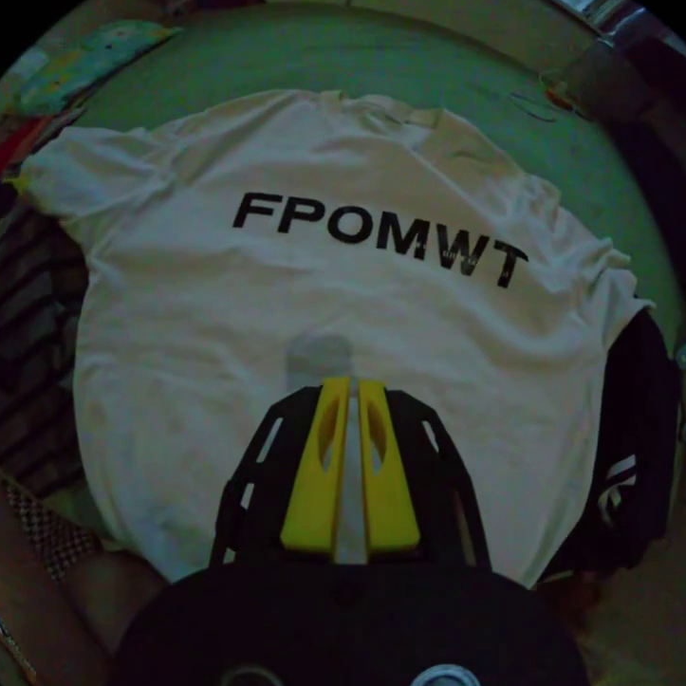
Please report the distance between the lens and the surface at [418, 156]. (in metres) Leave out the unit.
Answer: 0.294
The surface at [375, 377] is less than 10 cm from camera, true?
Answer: no
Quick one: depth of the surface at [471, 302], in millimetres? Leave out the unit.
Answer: 286
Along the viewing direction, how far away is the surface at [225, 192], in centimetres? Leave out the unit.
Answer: 29.2
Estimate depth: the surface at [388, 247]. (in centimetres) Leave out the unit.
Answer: 29.5
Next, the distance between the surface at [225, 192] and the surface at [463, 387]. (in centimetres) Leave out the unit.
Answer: 36.4
